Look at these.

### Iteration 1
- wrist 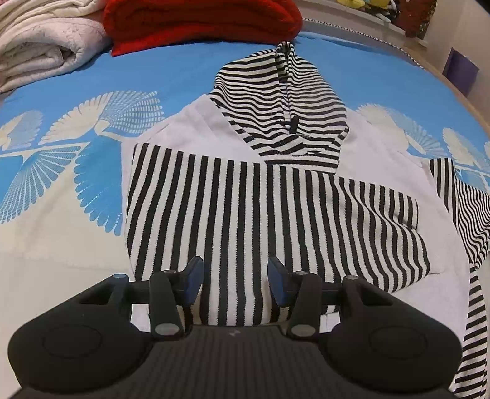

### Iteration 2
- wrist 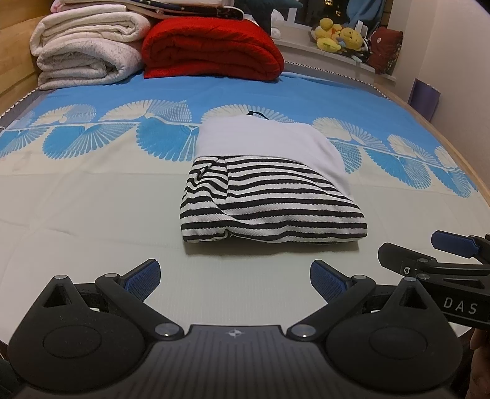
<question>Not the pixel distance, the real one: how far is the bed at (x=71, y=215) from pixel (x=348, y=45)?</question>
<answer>168.1 cm</answer>
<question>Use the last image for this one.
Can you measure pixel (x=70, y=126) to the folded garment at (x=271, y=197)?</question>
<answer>58.2 cm</answer>
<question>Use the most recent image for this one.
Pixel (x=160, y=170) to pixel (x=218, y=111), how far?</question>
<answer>29.4 cm</answer>
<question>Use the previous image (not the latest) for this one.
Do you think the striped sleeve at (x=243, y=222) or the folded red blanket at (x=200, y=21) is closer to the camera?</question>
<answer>the striped sleeve</answer>
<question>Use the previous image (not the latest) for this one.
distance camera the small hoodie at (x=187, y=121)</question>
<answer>31.4 cm</answer>
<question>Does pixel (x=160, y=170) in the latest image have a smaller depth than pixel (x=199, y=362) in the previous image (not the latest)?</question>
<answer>no</answer>
